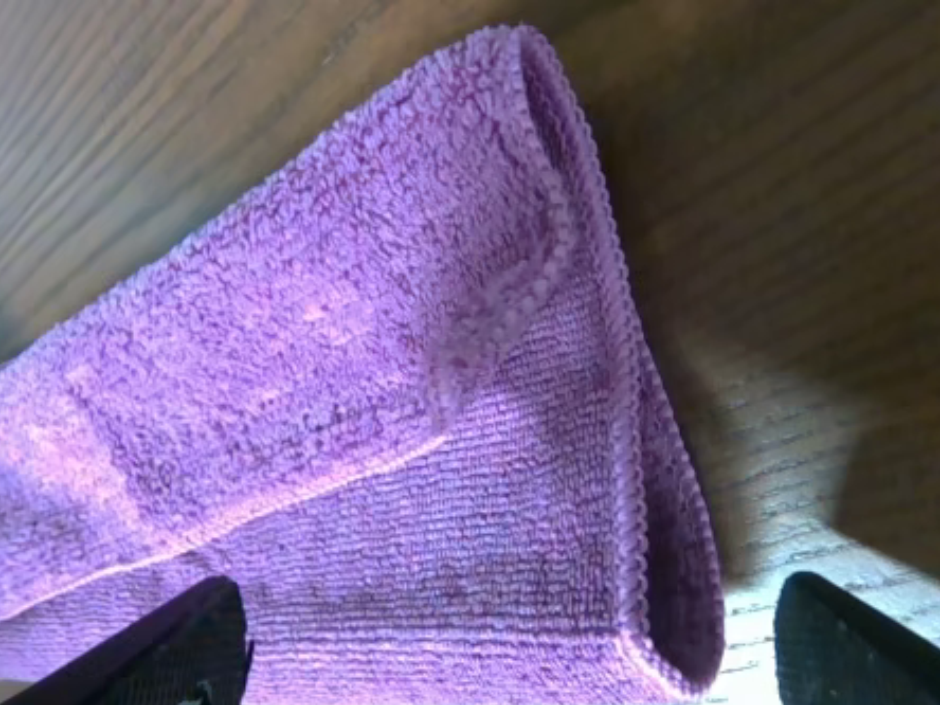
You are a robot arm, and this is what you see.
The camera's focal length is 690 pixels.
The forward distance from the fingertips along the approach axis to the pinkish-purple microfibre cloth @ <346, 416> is 6 cm.
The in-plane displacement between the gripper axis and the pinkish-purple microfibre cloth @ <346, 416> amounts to 3 cm to the left and 0 cm up.
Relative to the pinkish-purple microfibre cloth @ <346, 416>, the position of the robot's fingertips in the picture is lower.
